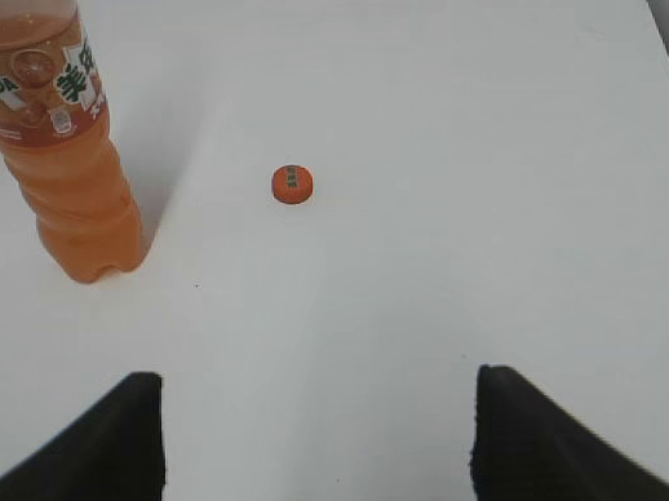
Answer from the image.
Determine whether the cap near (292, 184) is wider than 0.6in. yes
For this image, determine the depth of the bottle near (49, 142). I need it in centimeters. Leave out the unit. 32.3
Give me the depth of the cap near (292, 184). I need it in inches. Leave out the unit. 17.8
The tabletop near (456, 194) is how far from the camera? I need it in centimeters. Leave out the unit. 47.5
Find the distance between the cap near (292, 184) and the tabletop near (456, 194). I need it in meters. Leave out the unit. 0.124
